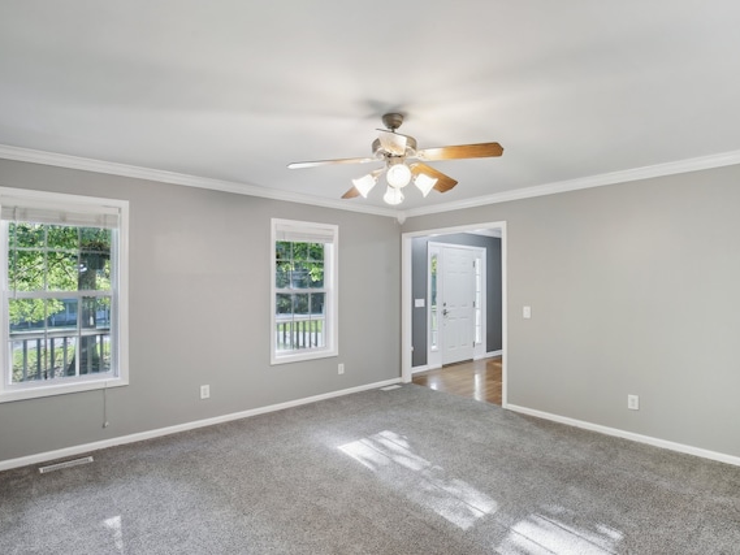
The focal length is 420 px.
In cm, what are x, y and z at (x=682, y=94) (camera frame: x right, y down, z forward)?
(164, -96, 216)

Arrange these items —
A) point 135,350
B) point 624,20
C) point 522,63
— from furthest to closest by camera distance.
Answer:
point 135,350, point 522,63, point 624,20

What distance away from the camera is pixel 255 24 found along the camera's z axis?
163 cm

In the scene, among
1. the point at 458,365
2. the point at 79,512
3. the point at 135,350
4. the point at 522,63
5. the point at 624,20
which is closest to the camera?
the point at 624,20

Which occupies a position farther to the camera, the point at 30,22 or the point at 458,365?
the point at 458,365

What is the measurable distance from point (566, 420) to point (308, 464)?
2.54 meters

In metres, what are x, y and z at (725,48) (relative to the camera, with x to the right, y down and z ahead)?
(1.50, -0.97, 1.74)

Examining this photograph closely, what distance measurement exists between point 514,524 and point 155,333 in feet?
10.4

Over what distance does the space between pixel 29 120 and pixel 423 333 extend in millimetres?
5140

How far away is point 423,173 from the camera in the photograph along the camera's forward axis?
2584mm

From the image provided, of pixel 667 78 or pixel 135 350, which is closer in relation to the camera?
pixel 667 78

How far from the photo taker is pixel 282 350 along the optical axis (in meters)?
4.65

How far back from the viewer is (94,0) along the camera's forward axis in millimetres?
1506

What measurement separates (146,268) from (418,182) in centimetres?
255

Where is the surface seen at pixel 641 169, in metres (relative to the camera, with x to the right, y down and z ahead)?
(2.32, -0.92, 3.52)

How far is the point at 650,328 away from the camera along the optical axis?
3.53 meters

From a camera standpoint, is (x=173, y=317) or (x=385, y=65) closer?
(x=385, y=65)

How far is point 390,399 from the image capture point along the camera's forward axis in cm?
483

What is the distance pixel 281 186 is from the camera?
4250 millimetres

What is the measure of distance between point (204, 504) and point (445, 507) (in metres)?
1.47

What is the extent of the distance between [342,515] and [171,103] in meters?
2.55

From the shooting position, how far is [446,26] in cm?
163

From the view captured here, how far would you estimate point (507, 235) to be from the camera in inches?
178
